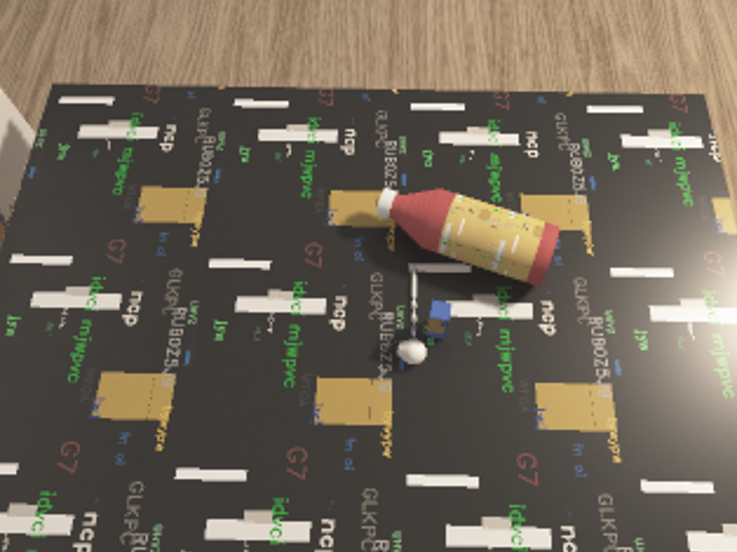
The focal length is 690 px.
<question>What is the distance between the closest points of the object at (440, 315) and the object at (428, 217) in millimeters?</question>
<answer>57</answer>
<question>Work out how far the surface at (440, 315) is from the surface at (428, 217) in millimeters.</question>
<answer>99</answer>
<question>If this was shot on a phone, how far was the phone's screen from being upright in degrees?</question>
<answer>66</answer>
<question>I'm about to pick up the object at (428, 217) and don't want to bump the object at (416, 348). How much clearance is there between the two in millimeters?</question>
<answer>90</answer>
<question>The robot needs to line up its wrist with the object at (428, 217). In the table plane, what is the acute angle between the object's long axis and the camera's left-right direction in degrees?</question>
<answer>21</answer>
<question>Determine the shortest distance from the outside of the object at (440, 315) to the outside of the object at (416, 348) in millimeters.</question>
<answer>12</answer>
